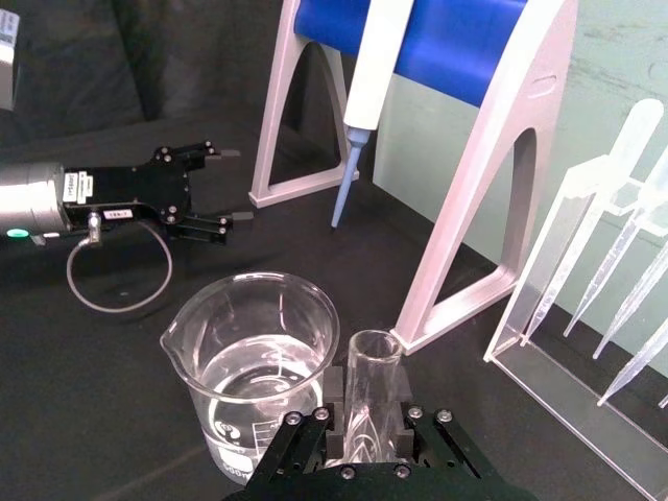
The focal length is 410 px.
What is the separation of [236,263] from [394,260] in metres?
0.181

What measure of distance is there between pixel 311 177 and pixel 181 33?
352 mm

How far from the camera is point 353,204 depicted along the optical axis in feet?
1.865

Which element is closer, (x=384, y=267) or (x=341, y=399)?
(x=341, y=399)

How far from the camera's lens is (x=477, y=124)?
0.271 m

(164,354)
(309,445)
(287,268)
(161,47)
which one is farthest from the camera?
(161,47)

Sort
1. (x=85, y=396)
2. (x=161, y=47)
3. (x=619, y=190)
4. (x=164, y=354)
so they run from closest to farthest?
1. (x=619, y=190)
2. (x=85, y=396)
3. (x=164, y=354)
4. (x=161, y=47)

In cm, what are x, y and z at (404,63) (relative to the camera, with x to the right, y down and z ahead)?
(5.6, -14.9, 32.5)

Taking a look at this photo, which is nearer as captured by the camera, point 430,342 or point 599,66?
point 430,342

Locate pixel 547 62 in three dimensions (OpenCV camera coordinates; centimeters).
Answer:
(13.2, -11.7, 25.1)

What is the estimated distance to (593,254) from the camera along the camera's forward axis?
0.690m

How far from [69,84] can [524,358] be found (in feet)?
2.421

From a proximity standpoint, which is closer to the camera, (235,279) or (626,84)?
(235,279)

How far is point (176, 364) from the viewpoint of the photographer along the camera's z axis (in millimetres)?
211

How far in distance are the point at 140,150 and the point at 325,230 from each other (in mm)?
351

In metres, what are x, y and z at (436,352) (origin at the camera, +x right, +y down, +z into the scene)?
(0.094, 0.092, 0.373)

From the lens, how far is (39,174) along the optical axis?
0.316m

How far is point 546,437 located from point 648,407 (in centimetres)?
10.5

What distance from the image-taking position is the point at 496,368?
1.181 ft

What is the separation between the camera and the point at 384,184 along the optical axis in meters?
1.050

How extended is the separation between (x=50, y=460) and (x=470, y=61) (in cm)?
40.3

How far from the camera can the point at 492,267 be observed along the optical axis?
1.566 feet

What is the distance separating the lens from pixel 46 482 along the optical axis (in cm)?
27.5
